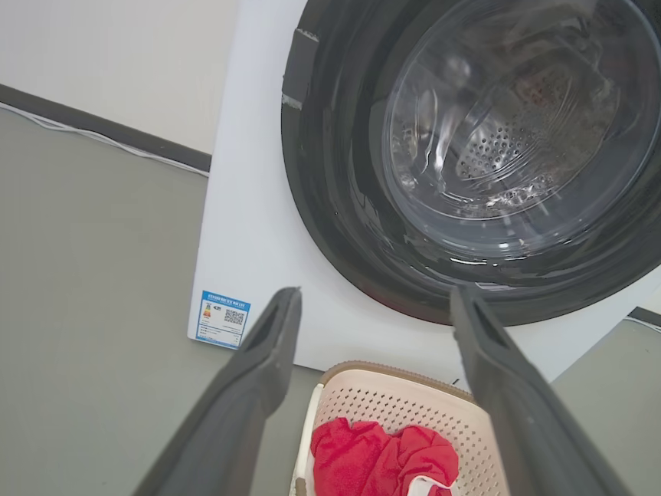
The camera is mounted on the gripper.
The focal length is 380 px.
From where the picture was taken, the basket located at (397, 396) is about 21.8 in away.
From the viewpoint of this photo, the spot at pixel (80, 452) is 19.3 in away.
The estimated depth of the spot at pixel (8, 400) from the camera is 20.7 in.
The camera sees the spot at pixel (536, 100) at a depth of 15.6 in.
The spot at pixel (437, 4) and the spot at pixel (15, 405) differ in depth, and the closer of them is the spot at pixel (437, 4).
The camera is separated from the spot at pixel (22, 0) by 37.5 in.
